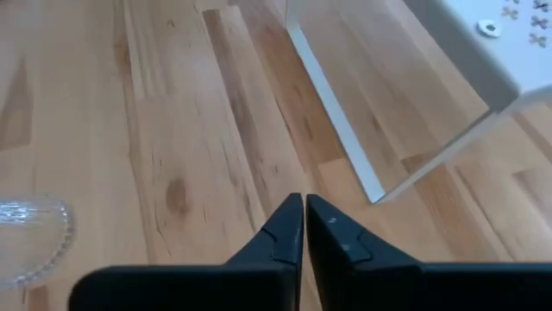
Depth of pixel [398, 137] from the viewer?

26.2 cm

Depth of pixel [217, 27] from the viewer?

32.0 cm

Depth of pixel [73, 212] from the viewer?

22.4 cm

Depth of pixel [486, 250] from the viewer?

22.0 cm

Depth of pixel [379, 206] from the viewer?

23.4 cm

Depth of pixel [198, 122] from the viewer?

26.4 cm

